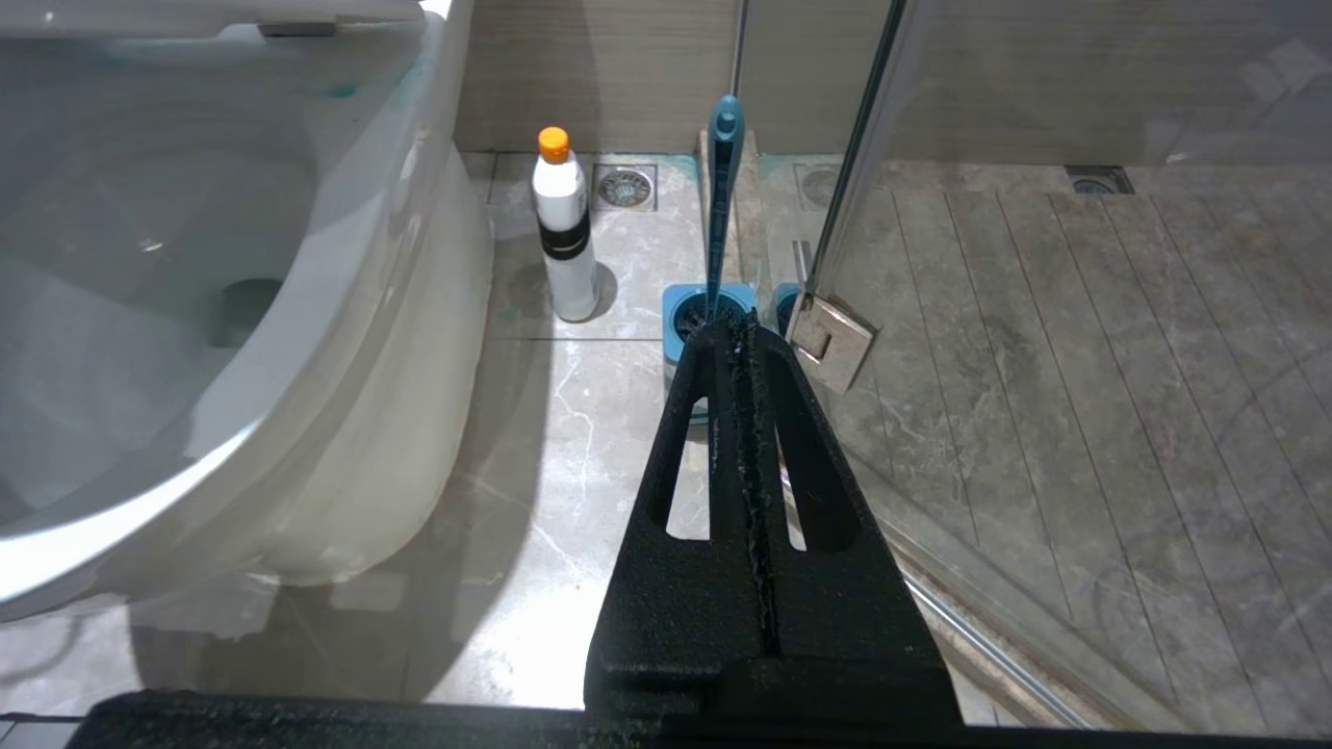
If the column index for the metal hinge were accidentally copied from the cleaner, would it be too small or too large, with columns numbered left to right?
too small

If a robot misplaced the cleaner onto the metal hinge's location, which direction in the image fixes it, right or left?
left

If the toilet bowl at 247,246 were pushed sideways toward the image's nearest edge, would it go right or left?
left

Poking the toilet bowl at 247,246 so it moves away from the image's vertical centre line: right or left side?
right

